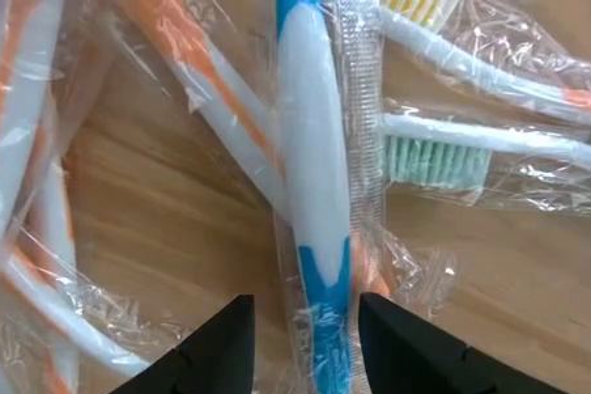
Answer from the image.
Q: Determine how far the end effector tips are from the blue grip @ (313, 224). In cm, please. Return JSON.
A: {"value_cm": 2.3}
